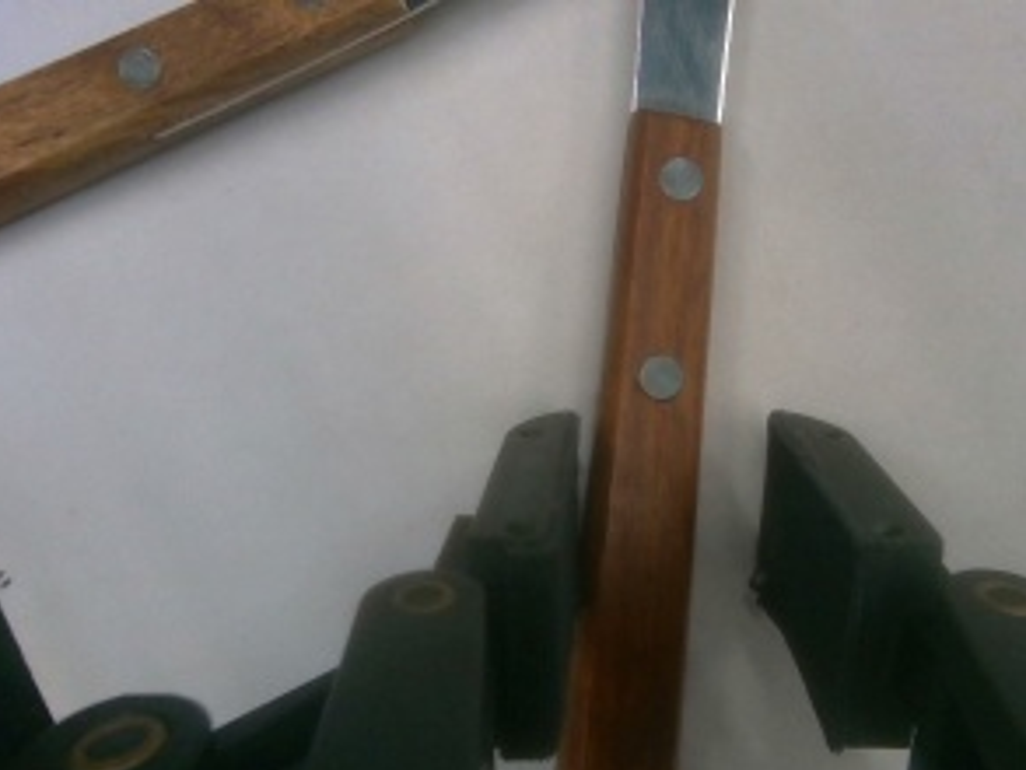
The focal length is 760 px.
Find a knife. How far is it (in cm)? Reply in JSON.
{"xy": [618, 740], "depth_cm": 8.4}
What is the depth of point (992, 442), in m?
0.111
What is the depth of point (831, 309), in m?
0.112
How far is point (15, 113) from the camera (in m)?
0.107
